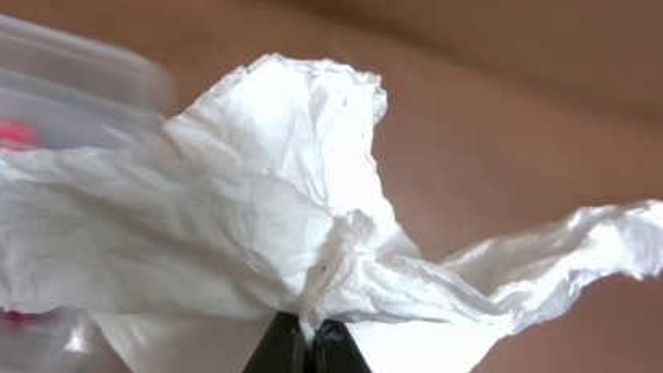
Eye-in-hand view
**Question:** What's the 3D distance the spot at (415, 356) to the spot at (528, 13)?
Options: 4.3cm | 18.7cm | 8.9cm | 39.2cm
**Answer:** 39.2cm

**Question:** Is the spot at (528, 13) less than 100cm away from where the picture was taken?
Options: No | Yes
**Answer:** Yes

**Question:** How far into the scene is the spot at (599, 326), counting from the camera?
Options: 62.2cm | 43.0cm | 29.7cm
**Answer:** 43.0cm

